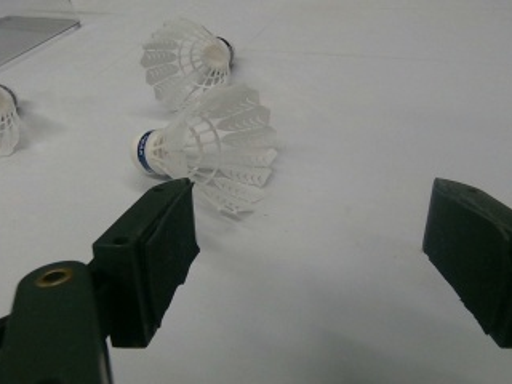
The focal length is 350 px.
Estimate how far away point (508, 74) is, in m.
0.240
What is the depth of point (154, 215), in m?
0.076
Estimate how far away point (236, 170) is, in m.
0.199
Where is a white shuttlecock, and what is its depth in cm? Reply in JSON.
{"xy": [188, 60], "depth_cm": 26.5}
